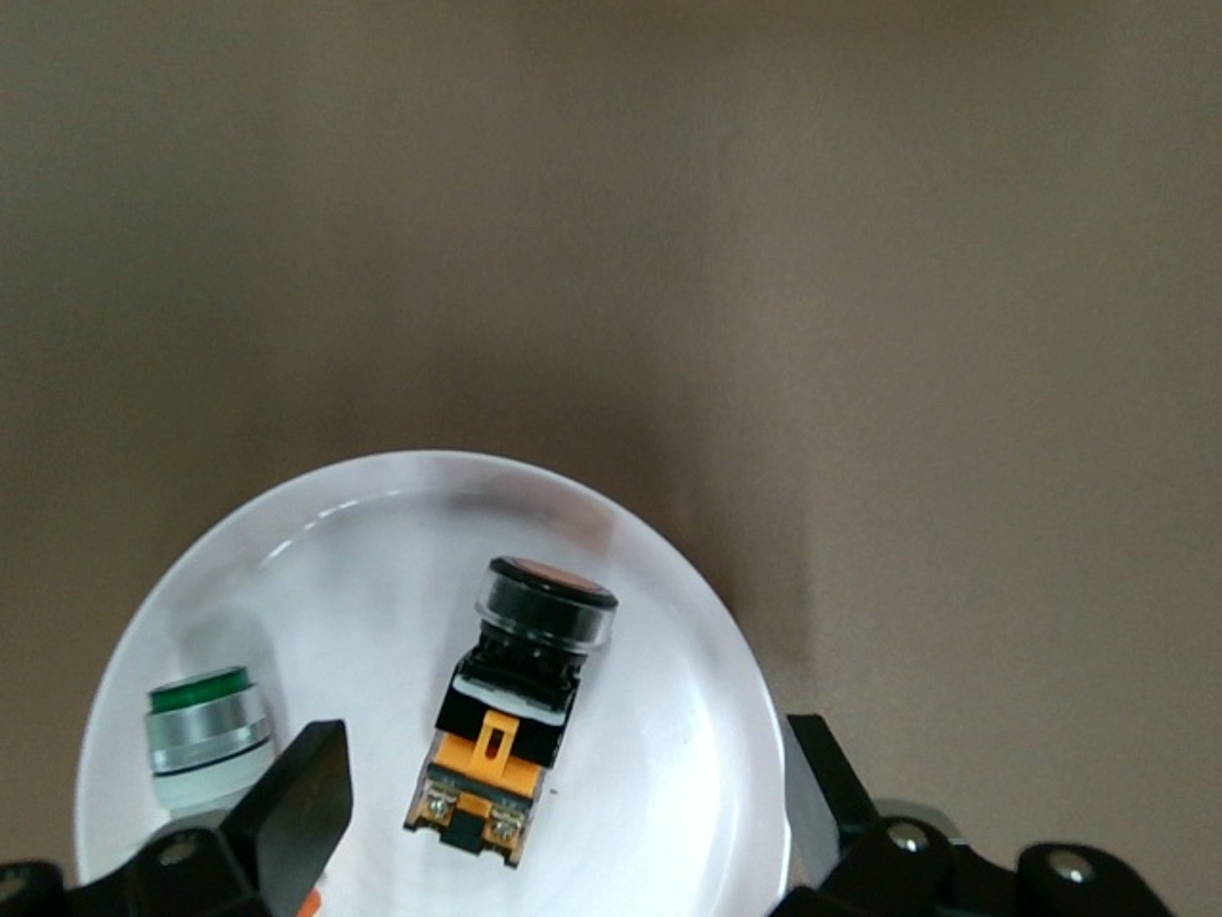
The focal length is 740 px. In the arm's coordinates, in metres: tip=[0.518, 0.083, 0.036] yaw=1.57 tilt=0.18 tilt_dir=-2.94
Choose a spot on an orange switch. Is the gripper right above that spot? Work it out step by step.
Orange switch: at (508, 725)
Where the gripper would land: (570, 720)
Error right in the image ≈ -0.015 m
Error up in the image ≈ -0.001 m
Image right, in the arm's axes = (cos(yaw), sin(yaw)) = (cos(1.57), sin(1.57)) = (0.001, 1.000)
Image up, in the arm's axes = (-sin(yaw), cos(yaw)) = (-1.000, 0.001)
Move = error right × image right + error up × image up = -0.015 × (0.001, 1.000) + (-0.001) × (-1.000, 0.001) = (0.001, -0.015) m
Target = tip + move = (0.518, 0.083) + (0.001, -0.015) = (0.519, 0.068) m
Distance to move = √(0.001² + (-0.015)²) = 0.015 m
Lined up (within 0.02 m)? 0.015 < 0.02, so yes
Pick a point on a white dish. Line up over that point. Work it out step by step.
White dish: at (667, 574)
Where the gripper would land: (570, 720)
Error right in the image ≈ 0.024 m
Error up in the image ≈ 0.031 m
Image right, in the arm's axes = (cos(yaw), sin(yaw)) = (cos(1.57), sin(1.57)) = (0.001, 1.000)
Image up, in the arm's axes = (-sin(yaw), cos(yaw)) = (-1.000, 0.001)
Move = error right × image right + error up × image up = 0.024 × (0.001, 1.000) + 0.031 × (-1.000, 0.001) = (-0.031, 0.024) m
Target = tip + move = (0.518, 0.083) + (-0.031, 0.024) = (0.487, 0.107) m
Distance to move = √((-0.031)² + 0.024²) = 0.039 m
Lined up before moving (within 0.02 m)? 0.039 ≥ 0.02, so no
